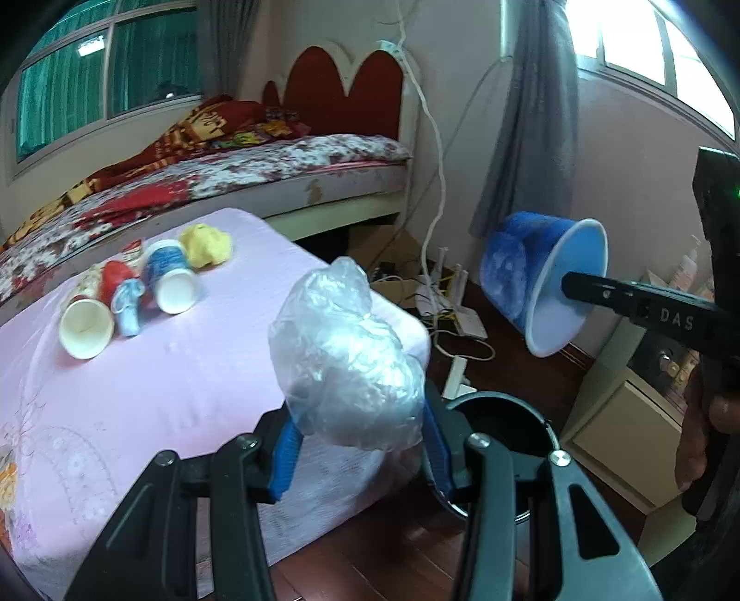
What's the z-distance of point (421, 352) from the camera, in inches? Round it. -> 11
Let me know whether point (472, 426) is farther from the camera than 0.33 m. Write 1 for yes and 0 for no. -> 1
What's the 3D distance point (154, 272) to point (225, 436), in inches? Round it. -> 8
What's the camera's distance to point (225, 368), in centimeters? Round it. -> 23
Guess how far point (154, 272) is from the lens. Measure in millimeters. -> 259
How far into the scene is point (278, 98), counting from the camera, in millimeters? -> 1388
